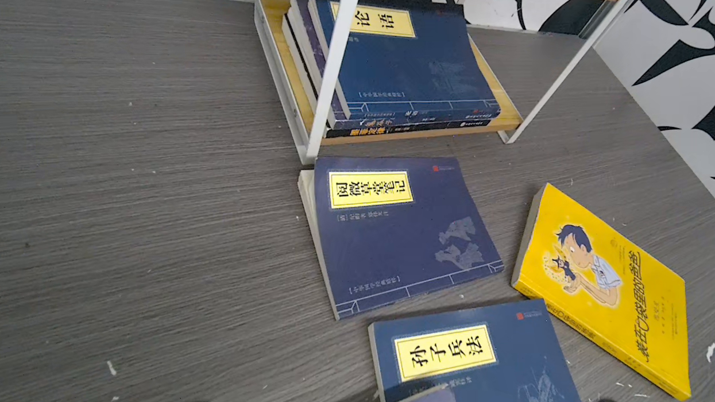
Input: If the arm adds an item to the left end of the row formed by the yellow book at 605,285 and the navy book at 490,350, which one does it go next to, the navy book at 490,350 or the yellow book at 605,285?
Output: the navy book
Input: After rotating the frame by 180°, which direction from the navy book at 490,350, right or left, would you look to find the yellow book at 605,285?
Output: left
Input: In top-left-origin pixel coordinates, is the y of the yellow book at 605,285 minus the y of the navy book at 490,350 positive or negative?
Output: negative
